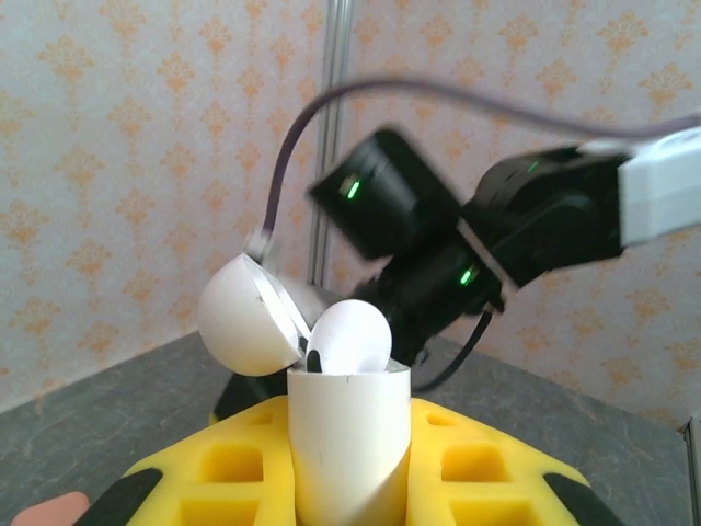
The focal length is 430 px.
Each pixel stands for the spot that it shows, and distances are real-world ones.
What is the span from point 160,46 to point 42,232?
291 millimetres

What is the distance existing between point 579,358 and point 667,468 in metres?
0.205

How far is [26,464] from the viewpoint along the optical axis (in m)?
0.456

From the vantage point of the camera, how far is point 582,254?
22.9 centimetres

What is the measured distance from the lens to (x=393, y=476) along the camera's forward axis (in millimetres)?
63

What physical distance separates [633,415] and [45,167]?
0.874 meters

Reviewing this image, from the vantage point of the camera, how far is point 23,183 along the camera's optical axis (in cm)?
49.9

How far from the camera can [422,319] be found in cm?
25.6

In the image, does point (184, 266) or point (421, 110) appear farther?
point (421, 110)

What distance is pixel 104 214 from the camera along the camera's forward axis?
586 mm

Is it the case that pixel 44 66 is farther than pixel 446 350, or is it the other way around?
pixel 446 350

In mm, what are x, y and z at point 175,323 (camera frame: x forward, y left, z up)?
(733, 289, -102)

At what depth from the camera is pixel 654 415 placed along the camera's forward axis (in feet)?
2.224

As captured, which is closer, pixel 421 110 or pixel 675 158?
pixel 675 158

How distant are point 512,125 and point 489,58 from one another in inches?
4.55

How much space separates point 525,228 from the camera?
0.221m

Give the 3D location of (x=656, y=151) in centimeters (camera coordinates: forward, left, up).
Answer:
(22.3, -16.3, 5.9)
